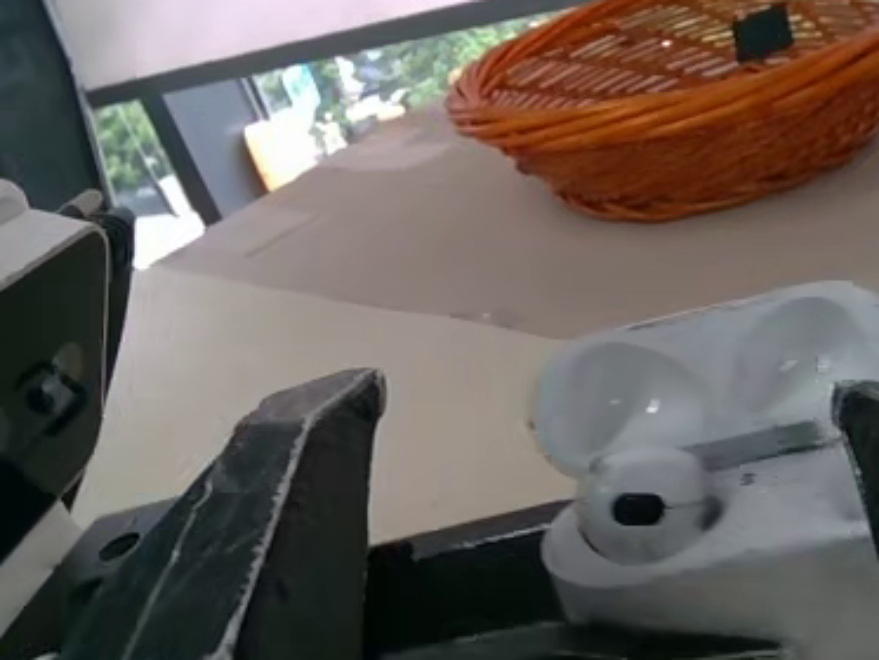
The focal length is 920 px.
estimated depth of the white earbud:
114 millimetres
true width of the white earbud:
17 millimetres
